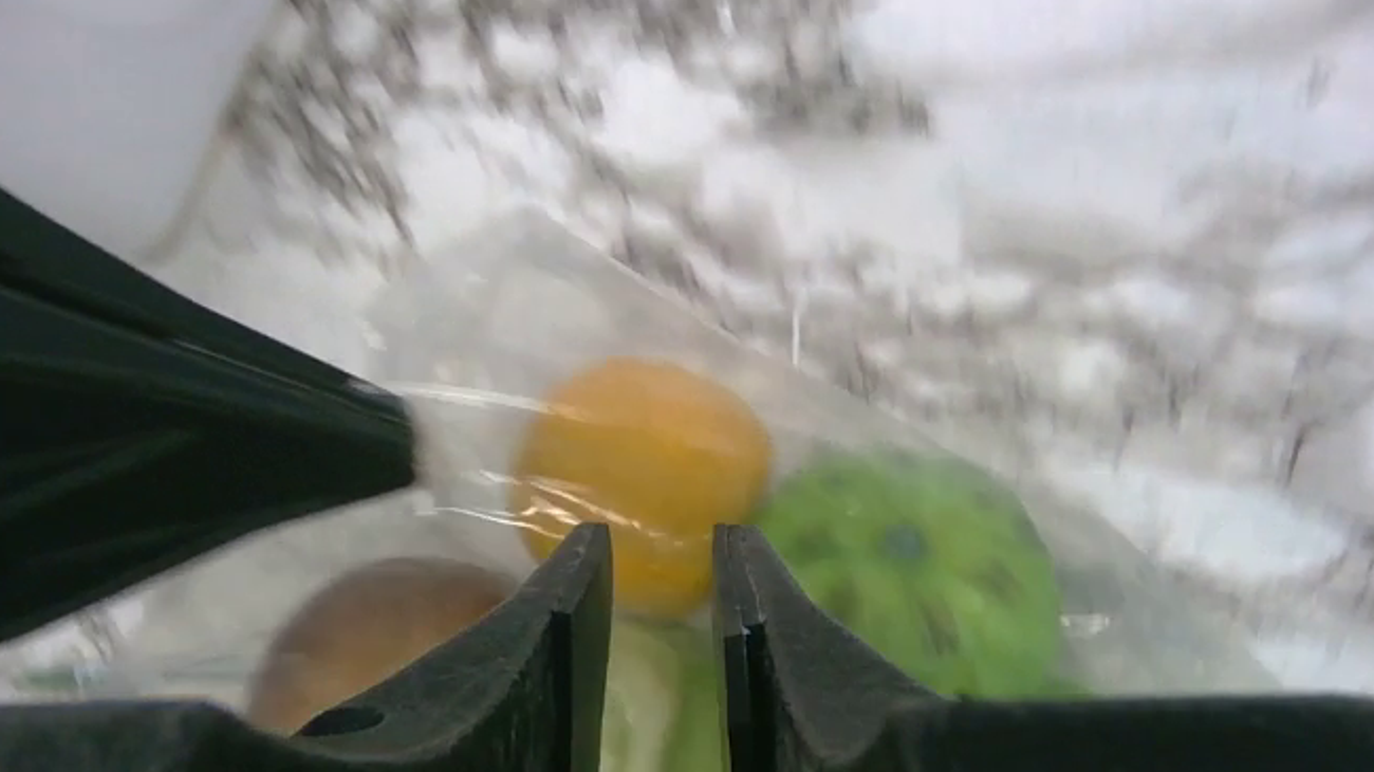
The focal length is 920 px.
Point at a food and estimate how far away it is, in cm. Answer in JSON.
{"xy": [901, 534], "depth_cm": 19.0}
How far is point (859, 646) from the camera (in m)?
0.09
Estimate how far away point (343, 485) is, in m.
0.16
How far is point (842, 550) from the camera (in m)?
0.19
